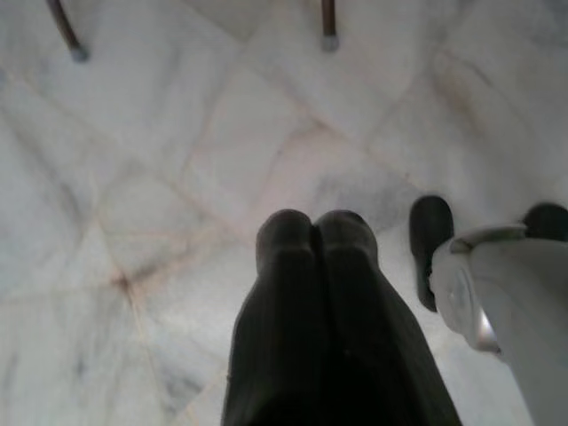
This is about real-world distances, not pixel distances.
the spot at (538,91) to the spot at (199,390) straight line = 78.4 cm
point-to-point distance the spot at (76,66)–the spot at (510,189) = 80.7 cm
measured depth of the spot at (199,390) = 68.9 cm
Euclidean the spot at (136,397)–the spot at (270,51) = 70.5 cm
the spot at (309,98) camera depth = 61.8 cm
